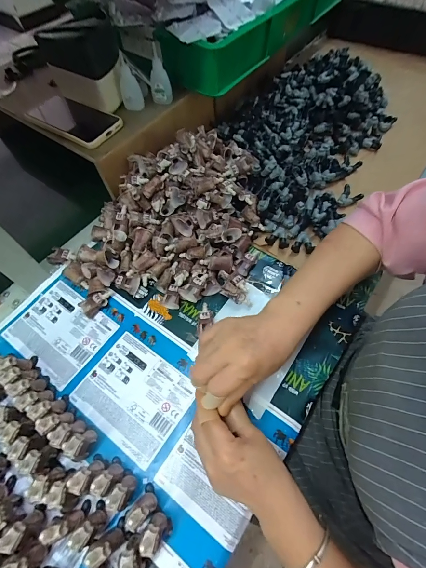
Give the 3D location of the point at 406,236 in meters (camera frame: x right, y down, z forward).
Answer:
(0.197, -0.048, 0.285)

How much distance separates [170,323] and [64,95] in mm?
467

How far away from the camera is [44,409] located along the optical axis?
0.313 m

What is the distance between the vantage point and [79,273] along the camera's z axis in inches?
16.99

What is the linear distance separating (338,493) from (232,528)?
0.511 feet

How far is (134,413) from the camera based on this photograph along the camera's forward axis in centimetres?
34.8

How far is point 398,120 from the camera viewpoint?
22.81 inches

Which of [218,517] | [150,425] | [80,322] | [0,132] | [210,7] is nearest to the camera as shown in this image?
[218,517]

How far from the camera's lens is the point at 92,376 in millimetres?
370

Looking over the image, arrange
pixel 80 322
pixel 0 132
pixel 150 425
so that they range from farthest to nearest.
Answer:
pixel 0 132 > pixel 80 322 > pixel 150 425

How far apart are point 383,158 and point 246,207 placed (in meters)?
0.356

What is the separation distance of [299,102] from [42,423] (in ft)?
2.269

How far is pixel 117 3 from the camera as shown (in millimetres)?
488

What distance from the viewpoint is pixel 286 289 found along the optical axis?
0.320 metres

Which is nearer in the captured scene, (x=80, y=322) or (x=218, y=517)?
(x=218, y=517)

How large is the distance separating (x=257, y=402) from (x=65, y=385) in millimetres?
248

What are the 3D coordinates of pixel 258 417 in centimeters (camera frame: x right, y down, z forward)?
(5.5, 16.3, 34.1)

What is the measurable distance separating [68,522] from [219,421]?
0.177 meters

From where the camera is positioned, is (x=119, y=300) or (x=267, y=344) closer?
(x=267, y=344)

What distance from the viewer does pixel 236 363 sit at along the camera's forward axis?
26.6cm

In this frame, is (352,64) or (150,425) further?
(352,64)

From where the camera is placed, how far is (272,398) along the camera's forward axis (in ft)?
1.151

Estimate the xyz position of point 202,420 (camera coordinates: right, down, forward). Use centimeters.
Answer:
(-1.1, 14.1, 28.9)
